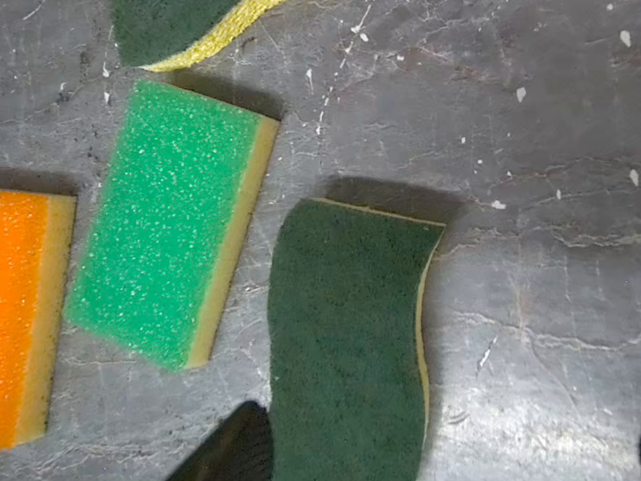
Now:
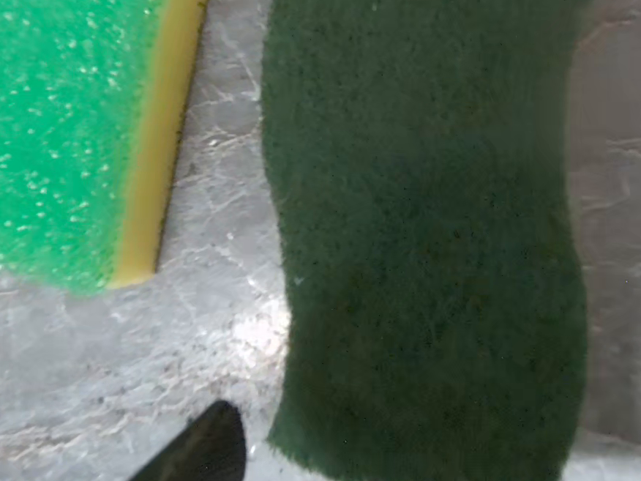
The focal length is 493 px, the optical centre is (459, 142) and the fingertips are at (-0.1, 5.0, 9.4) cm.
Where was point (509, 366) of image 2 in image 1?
[375, 440]
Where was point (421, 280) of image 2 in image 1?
[334, 387]
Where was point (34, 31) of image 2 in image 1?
[166, 231]
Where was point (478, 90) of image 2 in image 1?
[370, 290]
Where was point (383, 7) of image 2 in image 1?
[329, 242]
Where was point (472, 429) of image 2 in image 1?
[355, 474]
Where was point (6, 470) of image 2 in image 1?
[114, 468]
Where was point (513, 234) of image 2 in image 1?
[382, 368]
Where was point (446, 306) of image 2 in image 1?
[345, 403]
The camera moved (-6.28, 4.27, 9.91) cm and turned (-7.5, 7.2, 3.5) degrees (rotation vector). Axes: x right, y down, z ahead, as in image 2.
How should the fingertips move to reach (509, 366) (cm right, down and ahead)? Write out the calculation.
Same point in image 1: (375, 440)
Lens distortion: small
Without the rotation = (375, 440) rotated by (7.5, -7.2, -3.5) degrees = (333, 370)
Parallax in x = 333 - 509 = -176 px
Pixels from centre = 333 - 459 = -126 px
Depth = (focal length * move right - pixels from centre * move ahead) / parallax = (493 * (-6.28) - (-126) * 9.91) / (-176) = (-3096.04 - (-1248.66)) / (-176) = -1847.38 / (-176) = 10.5 cm
Right of the camera ≈ 1.1 cm
Down from the camera ≈ 4.5 cm
Offset = (right, down, depth) - fingertips = (1.1, 4.5, 10.5) - (-0.1, 5.0, 9.4) = (1.2, -0.5, 1.1) cm
Is that point where the fingertips would close? maybe
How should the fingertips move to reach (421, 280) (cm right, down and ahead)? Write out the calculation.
Same point in image 1: (334, 387)
Lens distortion: small
Without the rotation = (334, 387) rotated by (7.5, -7.2, -3.5) degrees = (288, 327)
Parallax in x = 288 - 421 = -133 px
Pixels from centre = 288 - 459 = -171 px
Depth = (focal length * move right - pixels from centre * move ahead) / parallax = (493 * (-6.28) - (-171) * 9.91) / (-133) = (-3096.04 - (-1694.61)) / (-133) = -1401.43 / (-133) = 10.5 cm
Right of the camera ≈ -0.8 cm
Down from the camera ≈ 2.8 cm
Offset = (right, down, depth) - fingertips = (-0.8, 2.8, 10.5) - (-0.1, 5.0, 9.4) = (-0.7, -2.2, 1.1) cm
Is that point where the fingertips would close? no
